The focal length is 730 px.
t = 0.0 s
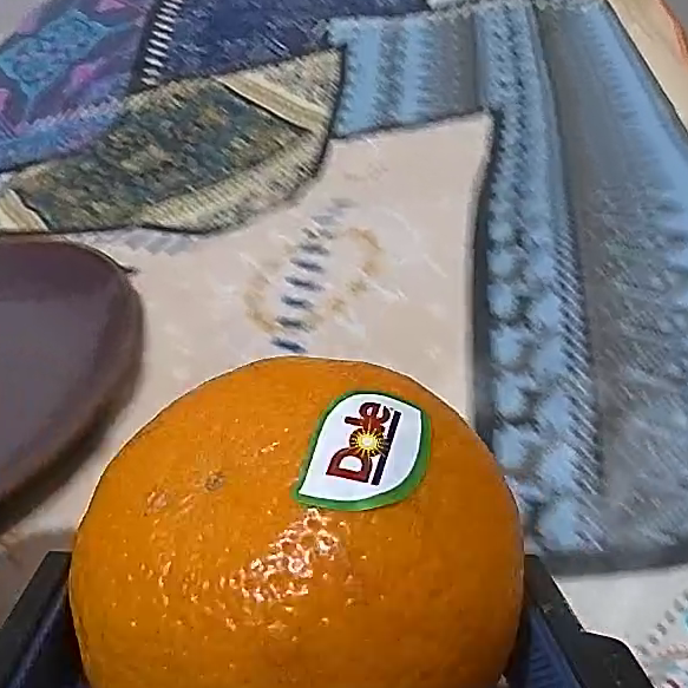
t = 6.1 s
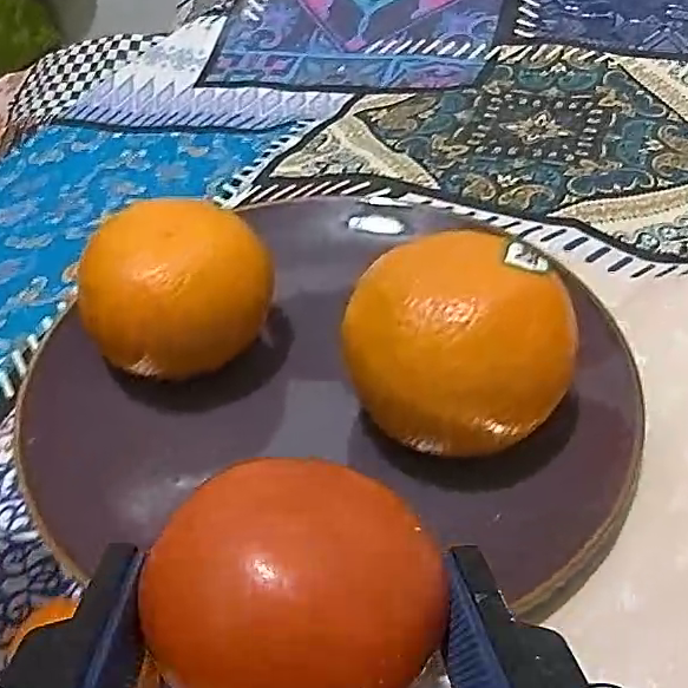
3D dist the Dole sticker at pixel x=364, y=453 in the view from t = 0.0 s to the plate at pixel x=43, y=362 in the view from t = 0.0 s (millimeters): 219
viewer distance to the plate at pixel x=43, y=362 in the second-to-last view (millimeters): 282
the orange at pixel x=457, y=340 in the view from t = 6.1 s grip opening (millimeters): 64
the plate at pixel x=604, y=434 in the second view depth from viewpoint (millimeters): 198
